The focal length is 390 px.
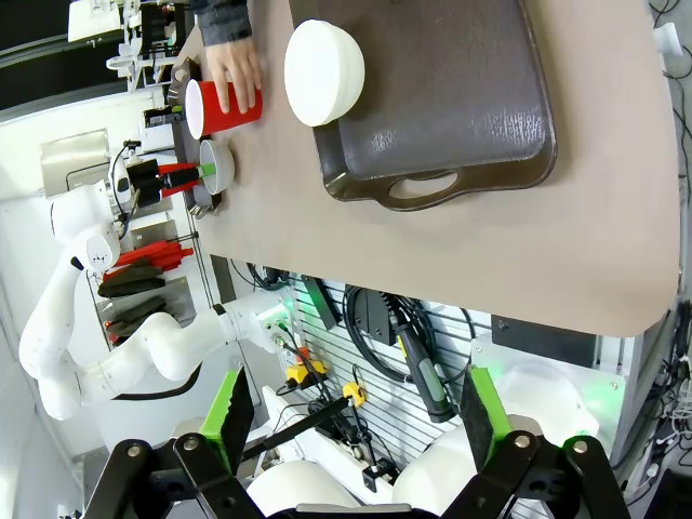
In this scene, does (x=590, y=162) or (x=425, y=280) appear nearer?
(x=590, y=162)

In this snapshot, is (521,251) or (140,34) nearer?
(521,251)

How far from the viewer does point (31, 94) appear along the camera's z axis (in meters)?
2.469

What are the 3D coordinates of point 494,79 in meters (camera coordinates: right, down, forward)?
(0.111, -0.146, 0.267)

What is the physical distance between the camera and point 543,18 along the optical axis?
8.47 inches

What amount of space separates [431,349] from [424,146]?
1.263 ft

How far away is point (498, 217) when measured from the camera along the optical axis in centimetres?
30.8

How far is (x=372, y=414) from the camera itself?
2.894ft

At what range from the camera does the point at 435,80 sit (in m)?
0.312

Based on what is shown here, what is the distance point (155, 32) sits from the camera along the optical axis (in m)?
2.208

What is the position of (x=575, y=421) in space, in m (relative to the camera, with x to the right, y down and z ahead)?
(0.271, 0.185, 0.396)

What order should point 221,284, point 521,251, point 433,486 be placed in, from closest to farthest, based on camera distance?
point 521,251, point 433,486, point 221,284

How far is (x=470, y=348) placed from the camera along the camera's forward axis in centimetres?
57.4

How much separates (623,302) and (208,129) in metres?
0.572

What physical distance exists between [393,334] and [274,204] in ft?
1.028

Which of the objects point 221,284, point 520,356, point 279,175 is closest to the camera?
point 520,356

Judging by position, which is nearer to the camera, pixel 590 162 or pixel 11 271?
pixel 590 162

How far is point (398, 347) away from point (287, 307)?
1.416ft

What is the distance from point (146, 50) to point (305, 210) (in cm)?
261.1

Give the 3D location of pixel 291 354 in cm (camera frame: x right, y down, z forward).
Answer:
(-17.1, 24.4, 109.0)

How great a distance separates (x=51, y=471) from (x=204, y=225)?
12.400ft

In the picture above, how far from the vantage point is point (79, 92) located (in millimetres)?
2748

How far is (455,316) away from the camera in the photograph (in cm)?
58.0
